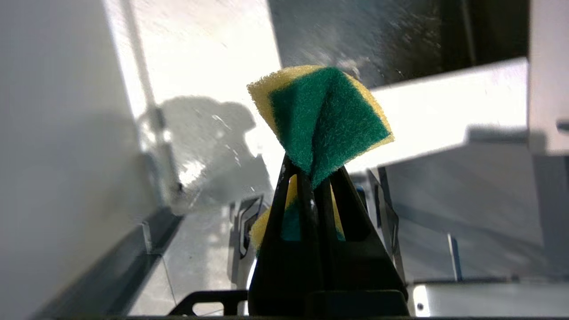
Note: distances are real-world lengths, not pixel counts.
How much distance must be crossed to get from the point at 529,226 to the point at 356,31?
0.585m

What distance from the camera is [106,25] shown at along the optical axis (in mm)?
256

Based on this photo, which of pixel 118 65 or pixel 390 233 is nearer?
pixel 118 65

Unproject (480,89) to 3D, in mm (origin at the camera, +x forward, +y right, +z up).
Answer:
(430, 295, 114)

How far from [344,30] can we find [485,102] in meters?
0.318

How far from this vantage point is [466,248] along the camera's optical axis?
2.796 feet

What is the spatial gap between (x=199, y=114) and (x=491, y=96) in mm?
427

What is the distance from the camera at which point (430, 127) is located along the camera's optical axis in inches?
16.20

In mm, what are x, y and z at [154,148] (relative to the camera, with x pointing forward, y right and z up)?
(307, -136, 18)

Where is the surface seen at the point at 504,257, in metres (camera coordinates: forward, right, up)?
(0.731, 0.565, -0.235)

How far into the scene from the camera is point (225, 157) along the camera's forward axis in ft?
1.154

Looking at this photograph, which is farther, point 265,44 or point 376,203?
point 376,203

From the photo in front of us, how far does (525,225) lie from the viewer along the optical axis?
2.157 ft

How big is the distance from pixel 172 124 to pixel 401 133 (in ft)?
0.975

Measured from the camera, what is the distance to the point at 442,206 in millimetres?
909

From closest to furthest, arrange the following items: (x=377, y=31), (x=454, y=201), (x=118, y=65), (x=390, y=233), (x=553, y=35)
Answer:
(x=118, y=65)
(x=553, y=35)
(x=377, y=31)
(x=454, y=201)
(x=390, y=233)

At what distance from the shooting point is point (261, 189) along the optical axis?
364 millimetres

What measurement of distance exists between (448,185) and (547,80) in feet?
1.523

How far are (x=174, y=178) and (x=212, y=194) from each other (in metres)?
0.047

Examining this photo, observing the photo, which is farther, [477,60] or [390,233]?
[390,233]

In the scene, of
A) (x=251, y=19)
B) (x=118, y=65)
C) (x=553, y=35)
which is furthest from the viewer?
(x=553, y=35)

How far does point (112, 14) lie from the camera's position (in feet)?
0.866

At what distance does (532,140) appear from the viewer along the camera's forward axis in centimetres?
45.0
